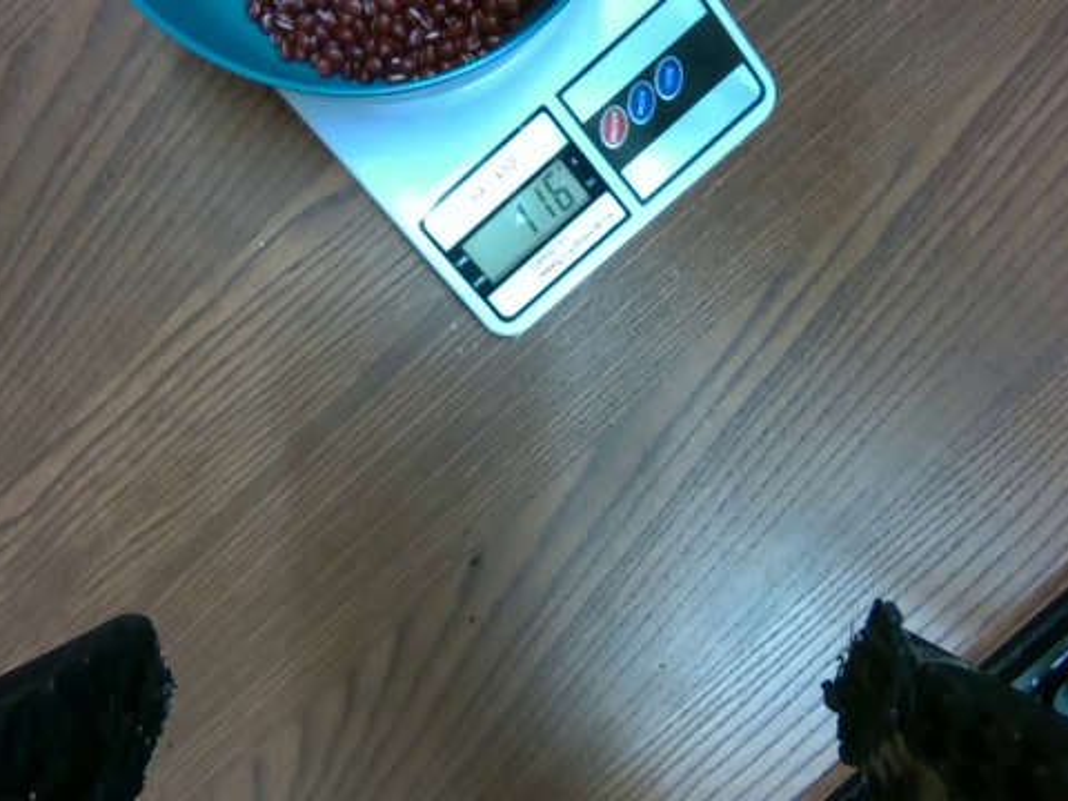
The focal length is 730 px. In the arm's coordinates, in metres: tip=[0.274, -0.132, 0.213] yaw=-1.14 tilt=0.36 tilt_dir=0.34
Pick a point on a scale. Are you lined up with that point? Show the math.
Scale: pixel (528, 159)
Spot straight below the gripper: (499, 429)
Error right in the image ~ 0.011 m
Error up in the image ~ 0.110 m
Image right, in the arm's axes = (cos(yaw), sin(yaw)) = (cos(-1.14), sin(-1.14)) = (0.418, -0.909)
Image up, in the arm's axes = (-sin(yaw), cos(yaw)) = (0.909, 0.418)
Move = error right * image right + error up * image up = 0.011 * (0.418, -0.909) + 0.110 * (0.909, 0.418) = (0.105, 0.036) m
Target = tip + move = (0.274, -0.132) + (0.105, 0.036) = (0.379, -0.096) m
Distance to move = sqrt(0.105**2 + 0.036**2) = 0.111 m
Lined up (within 0.02 m)? 0.111 >= 0.02, so no
